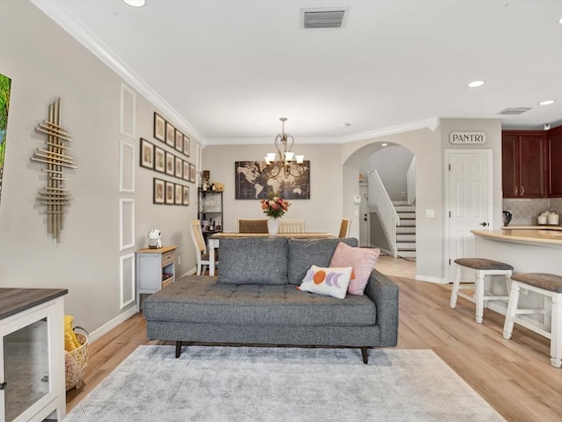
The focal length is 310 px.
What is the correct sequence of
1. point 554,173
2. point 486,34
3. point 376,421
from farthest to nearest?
1. point 554,173
2. point 486,34
3. point 376,421

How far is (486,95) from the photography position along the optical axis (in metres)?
4.09

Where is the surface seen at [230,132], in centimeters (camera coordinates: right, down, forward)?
(-97, -150, 587)

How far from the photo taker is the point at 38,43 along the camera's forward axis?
80.5 inches

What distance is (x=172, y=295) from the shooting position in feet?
7.99

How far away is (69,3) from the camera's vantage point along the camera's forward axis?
215 centimetres

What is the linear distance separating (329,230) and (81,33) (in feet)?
16.7

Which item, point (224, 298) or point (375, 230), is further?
point (375, 230)

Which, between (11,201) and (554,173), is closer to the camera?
(11,201)

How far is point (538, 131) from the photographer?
5540 mm

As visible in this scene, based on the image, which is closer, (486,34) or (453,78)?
(486,34)

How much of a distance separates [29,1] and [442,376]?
378cm

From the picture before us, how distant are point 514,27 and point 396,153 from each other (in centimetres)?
731

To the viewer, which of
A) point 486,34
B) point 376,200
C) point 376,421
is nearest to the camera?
point 376,421

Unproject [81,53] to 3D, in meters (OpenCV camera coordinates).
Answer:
(-1.66, -1.31, 2.50)

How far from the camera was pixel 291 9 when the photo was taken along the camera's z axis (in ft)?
7.50

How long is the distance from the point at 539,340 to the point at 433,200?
2698 millimetres

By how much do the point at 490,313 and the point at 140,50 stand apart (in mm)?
4652

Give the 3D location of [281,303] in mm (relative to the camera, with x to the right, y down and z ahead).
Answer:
(-3, 718, 2376)

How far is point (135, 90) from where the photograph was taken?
11.2 ft

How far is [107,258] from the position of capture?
2.85 m

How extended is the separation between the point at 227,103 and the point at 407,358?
3.63 m

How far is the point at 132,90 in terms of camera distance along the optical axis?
3352 millimetres
